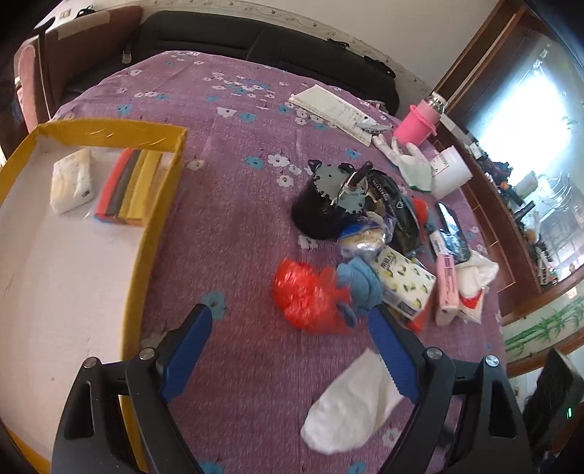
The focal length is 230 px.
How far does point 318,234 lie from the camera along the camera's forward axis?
0.710 ft

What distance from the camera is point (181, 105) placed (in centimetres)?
25.8

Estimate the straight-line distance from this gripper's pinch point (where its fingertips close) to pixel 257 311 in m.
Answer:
0.045

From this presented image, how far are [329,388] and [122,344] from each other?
14.4cm

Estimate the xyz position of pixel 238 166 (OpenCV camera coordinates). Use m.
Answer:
(-0.058, -0.088, 0.234)

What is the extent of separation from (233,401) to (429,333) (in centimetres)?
22.7

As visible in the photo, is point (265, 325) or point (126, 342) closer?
point (126, 342)

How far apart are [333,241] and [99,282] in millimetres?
219

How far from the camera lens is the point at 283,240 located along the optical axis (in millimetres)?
206

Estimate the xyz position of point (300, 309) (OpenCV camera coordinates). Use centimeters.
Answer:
(0.7, 4.3, 14.3)

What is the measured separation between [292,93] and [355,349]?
1.598 ft

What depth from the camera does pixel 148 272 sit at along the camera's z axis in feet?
0.420

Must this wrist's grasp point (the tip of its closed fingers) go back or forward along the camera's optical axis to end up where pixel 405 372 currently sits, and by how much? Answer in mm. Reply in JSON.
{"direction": "back", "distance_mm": 62}

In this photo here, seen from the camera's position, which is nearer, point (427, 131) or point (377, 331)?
point (377, 331)

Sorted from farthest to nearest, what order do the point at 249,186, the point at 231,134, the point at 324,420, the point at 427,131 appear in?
the point at 427,131
the point at 231,134
the point at 249,186
the point at 324,420

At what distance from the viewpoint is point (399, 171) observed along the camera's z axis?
0.385 meters

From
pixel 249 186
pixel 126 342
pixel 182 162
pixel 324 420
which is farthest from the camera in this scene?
pixel 249 186

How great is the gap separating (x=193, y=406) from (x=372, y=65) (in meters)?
1.770

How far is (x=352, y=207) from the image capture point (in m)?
0.192

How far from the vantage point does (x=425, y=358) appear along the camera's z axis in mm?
66

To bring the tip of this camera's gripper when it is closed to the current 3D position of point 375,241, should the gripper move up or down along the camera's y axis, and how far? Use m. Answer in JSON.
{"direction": "up", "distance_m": 0.038}

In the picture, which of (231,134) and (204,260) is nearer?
(204,260)

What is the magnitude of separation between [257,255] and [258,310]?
0.048 meters

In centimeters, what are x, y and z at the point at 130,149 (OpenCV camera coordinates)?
(-15.8, -9.4, 16.4)

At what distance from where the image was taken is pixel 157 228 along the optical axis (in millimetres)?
143

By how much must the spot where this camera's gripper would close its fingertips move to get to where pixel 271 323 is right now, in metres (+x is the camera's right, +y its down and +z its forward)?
(-0.014, 0.025, 0.033)

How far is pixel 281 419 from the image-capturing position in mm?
125
